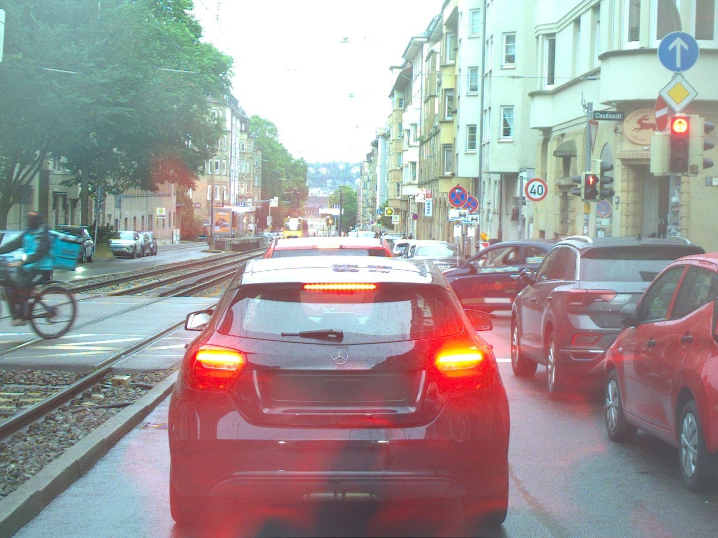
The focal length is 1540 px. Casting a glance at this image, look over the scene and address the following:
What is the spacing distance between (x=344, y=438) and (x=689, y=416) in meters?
2.96

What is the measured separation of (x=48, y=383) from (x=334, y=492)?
31.7 ft

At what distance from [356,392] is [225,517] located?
1.19 m

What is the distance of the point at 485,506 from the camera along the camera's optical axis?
762 centimetres

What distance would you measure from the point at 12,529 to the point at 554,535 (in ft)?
8.99

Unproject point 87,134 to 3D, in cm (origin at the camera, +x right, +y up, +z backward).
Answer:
(-1120, 551, -6351)

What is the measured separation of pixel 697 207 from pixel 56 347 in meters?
18.8

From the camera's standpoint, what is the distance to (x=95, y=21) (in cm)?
5747

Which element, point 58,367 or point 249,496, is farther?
point 58,367

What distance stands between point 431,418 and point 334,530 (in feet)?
2.39

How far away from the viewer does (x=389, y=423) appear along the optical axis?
757 cm

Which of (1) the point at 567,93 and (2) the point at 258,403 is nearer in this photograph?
(2) the point at 258,403

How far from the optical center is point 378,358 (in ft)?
24.9

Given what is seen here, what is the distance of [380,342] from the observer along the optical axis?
7.63 m

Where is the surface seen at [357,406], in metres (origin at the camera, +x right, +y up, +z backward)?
(-0.01, -0.68, -7.58)

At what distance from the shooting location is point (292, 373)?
25.1ft

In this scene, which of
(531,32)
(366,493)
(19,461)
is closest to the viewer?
(366,493)

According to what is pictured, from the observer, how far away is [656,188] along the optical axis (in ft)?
116

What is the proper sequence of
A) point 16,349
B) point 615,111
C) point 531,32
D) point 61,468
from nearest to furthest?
point 61,468
point 16,349
point 615,111
point 531,32

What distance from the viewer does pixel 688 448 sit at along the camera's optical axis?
961 cm

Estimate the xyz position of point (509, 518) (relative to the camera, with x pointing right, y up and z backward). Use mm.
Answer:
(738, -1217, -7549)

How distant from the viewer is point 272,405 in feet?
25.0

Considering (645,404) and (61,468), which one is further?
(645,404)
